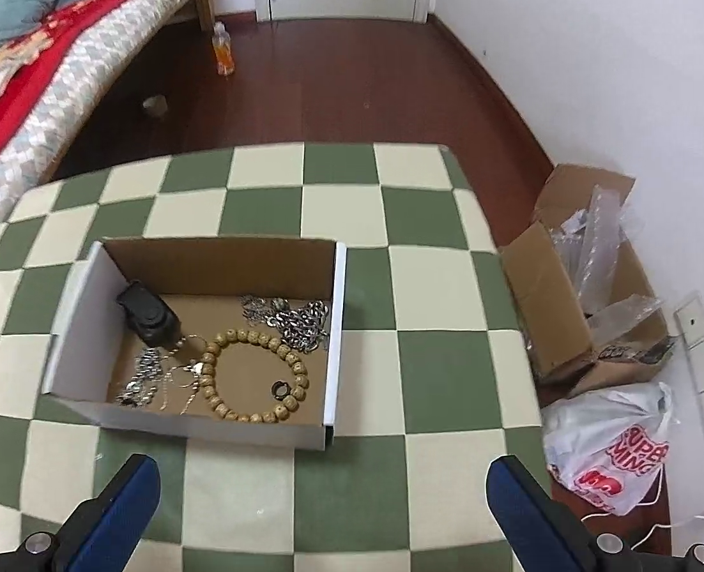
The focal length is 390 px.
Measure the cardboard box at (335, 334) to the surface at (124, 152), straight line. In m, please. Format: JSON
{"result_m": 1.263}

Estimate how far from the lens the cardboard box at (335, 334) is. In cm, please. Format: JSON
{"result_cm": 21.6}

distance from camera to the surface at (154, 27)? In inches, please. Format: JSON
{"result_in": 35.4}

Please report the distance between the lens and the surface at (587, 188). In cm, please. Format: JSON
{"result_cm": 71.2}

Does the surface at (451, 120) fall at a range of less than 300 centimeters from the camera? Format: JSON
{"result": true}

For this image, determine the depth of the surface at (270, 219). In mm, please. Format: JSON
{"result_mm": 358}

